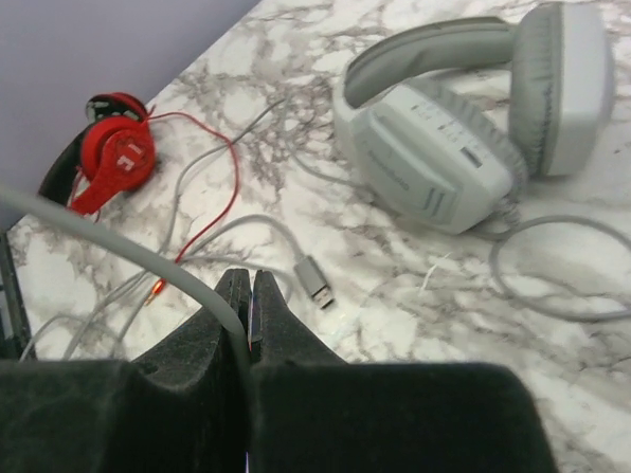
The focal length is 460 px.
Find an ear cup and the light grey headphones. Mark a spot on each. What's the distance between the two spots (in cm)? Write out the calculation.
Ear cup: pixel (536, 82), depth ≈ 25.5 cm
Light grey headphones: pixel (439, 163), depth ≈ 27.3 cm
Gap in the image plane ≈ 6.5 cm
Depth gap = 27.3 − 25.5 = 1.8 cm
Distance = √(gap in the image plane² + depth gap²) = √(6.5² + 1.8²) = 6.7 cm
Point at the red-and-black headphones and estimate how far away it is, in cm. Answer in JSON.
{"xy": [109, 152], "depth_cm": 51.2}
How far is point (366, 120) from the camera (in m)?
0.308
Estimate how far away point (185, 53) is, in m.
0.759
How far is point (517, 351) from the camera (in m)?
0.263
